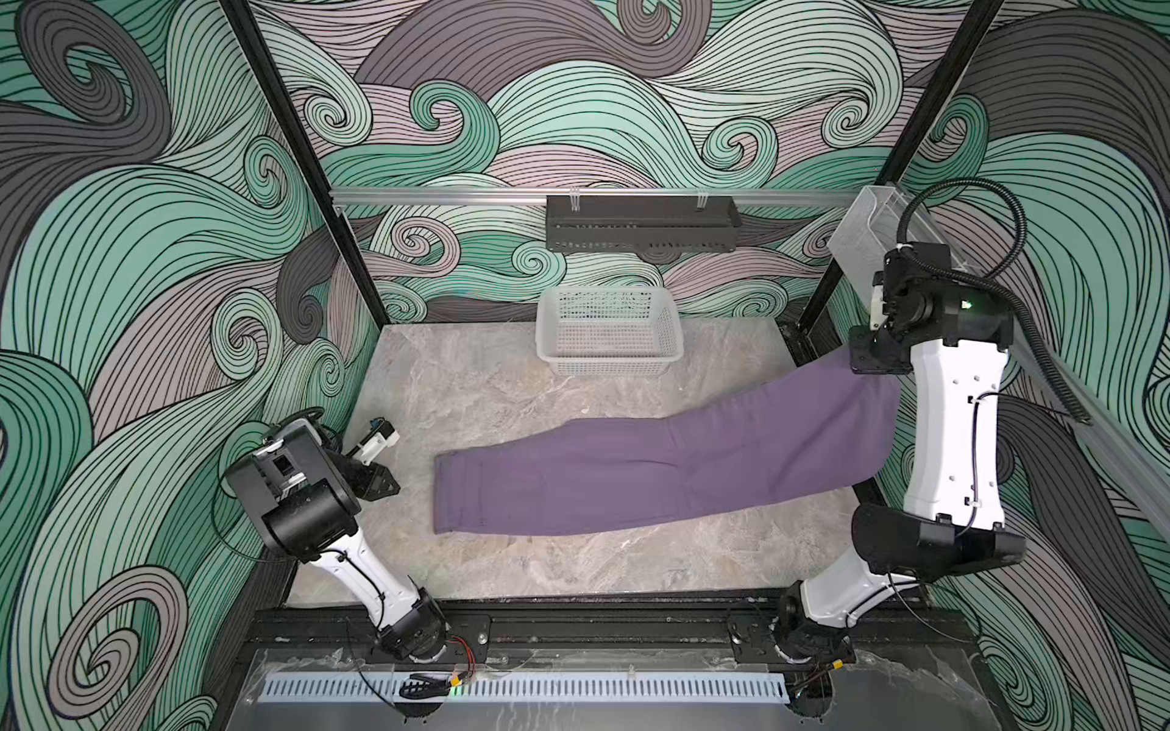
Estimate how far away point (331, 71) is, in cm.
80.3
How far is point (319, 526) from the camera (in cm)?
50.2
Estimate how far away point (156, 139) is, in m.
0.601
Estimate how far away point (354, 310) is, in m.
1.130
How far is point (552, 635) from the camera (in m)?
0.762
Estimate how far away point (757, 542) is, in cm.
85.4
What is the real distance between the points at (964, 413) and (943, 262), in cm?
19.0
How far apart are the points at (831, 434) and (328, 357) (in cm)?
105.1
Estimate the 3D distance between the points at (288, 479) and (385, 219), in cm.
69.1
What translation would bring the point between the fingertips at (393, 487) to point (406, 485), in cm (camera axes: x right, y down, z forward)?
2.0, 0.2, 2.1
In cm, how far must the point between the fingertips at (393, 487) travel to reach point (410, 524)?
8.3
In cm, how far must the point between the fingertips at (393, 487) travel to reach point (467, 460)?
15.4
